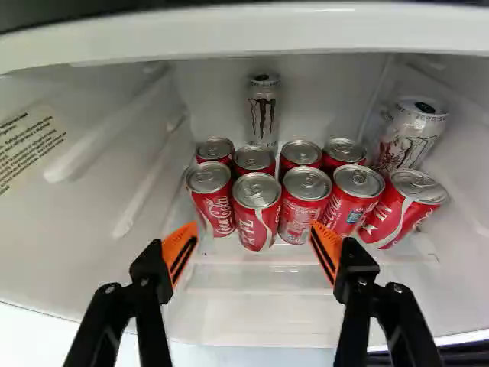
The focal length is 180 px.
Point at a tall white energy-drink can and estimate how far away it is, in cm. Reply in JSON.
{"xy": [262, 129], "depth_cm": 34.9}
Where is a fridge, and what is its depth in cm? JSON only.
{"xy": [118, 92], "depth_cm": 19.7}
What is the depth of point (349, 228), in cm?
22.8
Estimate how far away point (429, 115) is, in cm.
19.8
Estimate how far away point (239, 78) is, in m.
0.335
